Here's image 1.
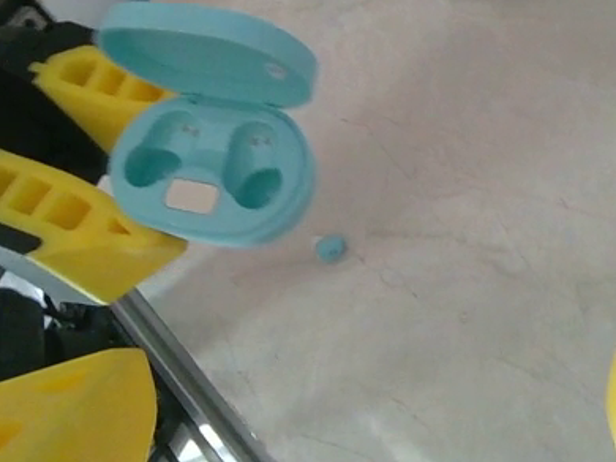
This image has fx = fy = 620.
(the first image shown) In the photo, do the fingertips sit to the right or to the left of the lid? right
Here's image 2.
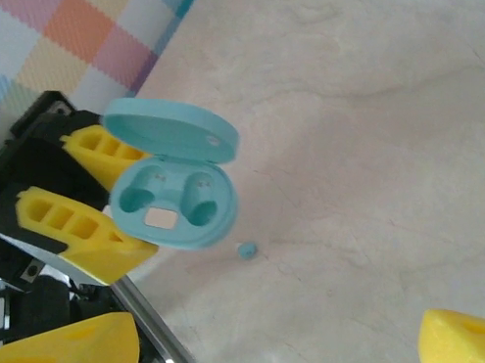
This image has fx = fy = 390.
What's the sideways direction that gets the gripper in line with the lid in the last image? left
